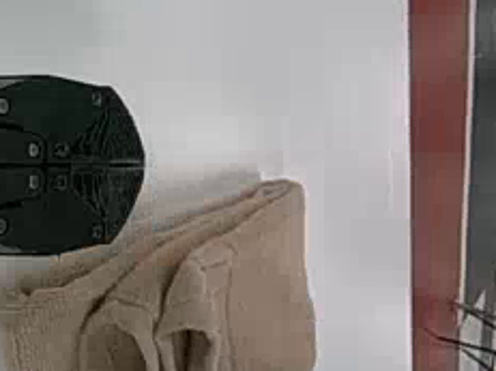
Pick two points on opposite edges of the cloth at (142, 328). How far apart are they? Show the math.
Physical size ≈ 20.7 cm
Edges: (10, 358), (308, 291)
Size in the image = √((308 − 10)² + (358 − 291)²) = 305 px
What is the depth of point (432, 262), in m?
3.164
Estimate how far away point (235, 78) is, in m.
0.336
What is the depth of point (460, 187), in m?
3.361
